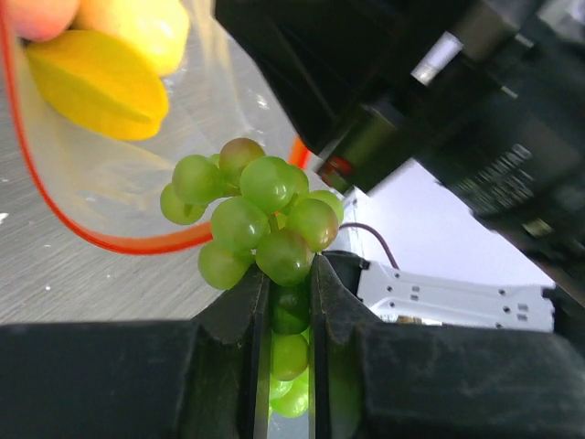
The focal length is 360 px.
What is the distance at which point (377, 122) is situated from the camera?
0.105 metres

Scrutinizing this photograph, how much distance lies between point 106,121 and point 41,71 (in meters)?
0.050

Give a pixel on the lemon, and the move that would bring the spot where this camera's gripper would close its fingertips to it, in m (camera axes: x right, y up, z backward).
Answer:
[101, 82], offset (-0.125, 0.109, -0.086)

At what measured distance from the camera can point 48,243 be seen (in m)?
0.277

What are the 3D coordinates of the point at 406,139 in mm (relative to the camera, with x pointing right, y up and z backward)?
(32, 23, -102)

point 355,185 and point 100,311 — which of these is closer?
point 355,185

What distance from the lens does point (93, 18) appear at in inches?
9.52

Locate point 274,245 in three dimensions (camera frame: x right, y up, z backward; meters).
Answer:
(-0.006, -0.008, -0.120)

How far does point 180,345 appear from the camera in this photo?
0.036 meters

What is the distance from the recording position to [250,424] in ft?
0.254

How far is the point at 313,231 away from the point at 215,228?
0.034 m

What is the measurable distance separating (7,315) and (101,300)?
0.070 metres

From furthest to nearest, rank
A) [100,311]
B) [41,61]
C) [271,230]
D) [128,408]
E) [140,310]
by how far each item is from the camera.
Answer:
[140,310], [100,311], [41,61], [271,230], [128,408]

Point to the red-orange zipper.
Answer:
[120,240]

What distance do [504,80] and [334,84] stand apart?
0.068 metres

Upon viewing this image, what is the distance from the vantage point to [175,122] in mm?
369

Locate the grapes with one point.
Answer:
(260, 220)

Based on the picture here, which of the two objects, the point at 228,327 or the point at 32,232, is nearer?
the point at 228,327

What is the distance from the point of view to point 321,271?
0.400 feet

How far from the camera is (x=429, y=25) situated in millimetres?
84
